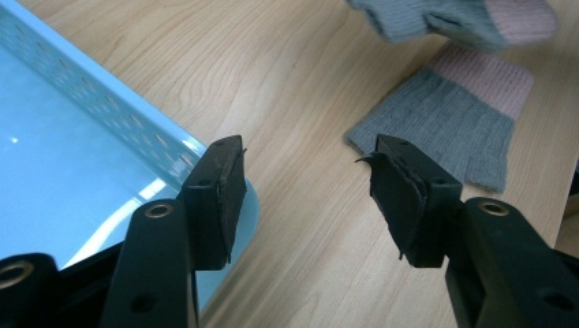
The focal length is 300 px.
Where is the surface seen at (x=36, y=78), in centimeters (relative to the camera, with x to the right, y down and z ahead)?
(-17.8, -6.0, 20.7)

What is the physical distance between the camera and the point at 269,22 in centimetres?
26.0

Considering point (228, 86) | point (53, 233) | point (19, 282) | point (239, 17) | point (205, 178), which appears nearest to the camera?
point (19, 282)

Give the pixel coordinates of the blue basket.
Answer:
(103, 116)

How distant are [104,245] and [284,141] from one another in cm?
13.1

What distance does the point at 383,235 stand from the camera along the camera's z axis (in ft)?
0.651

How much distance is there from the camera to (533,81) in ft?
0.894

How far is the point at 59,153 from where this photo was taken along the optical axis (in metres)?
0.190

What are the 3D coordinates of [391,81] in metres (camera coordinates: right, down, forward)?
(0.087, -0.071, 0.253)

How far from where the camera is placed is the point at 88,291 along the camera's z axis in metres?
0.063

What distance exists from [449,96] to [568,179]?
114 mm

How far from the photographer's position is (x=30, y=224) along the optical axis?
0.566 feet

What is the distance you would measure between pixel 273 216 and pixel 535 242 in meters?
0.148

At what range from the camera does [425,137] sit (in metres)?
0.227

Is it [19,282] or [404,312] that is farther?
[404,312]

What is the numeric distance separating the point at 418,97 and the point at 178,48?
200mm

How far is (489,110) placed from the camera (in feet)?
0.815

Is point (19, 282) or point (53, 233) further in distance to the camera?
point (53, 233)
